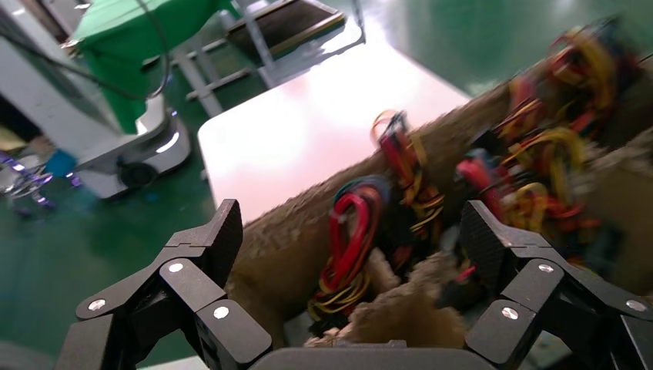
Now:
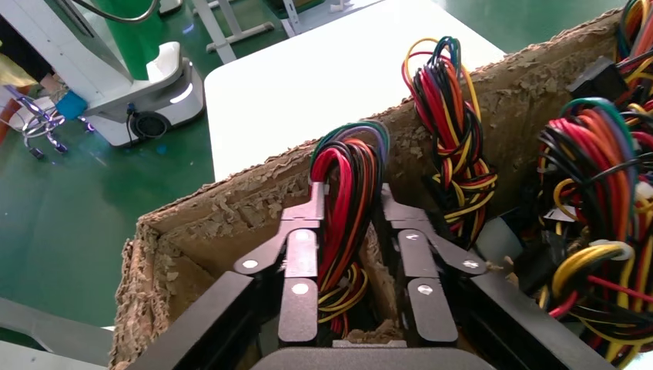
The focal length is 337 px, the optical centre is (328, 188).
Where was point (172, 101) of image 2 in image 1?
[158, 150]
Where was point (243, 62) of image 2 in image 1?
[232, 115]
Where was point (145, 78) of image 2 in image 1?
[134, 132]
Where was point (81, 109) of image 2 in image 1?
[70, 166]
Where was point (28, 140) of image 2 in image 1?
[14, 201]
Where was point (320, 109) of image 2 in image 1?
[306, 150]
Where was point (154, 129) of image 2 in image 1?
[143, 178]
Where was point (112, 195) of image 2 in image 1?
[104, 247]
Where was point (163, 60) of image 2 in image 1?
[149, 114]
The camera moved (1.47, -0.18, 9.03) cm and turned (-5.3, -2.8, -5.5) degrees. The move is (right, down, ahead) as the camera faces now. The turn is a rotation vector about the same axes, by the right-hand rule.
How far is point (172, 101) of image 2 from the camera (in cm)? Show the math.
In image 1: (158, 150)
Lens distortion: small
Corrected for the turn = (158, 150) rotated by (5.3, 2.8, 5.5) degrees = (181, 104)
Disparity in x = 181 - 172 = 9 px, too small to triangulate
Depth: about 183.0 cm
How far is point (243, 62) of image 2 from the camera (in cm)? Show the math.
In image 1: (232, 115)
Lens distortion: small
Corrected for the turn = (232, 115) rotated by (5.3, 2.8, 5.5) degrees = (256, 74)
Disparity in x = 256 - 243 = 13 px
Pixels from centre = 256 - 328 = -72 px
Depth = (focal length * move right - pixels from centre * move ahead) / disparity = (337 * 1.47 - (-72) * 9.03) / 13 = (495.39 - (-650.16)) / 13 = 1145.55 / 13 = 88.1 cm
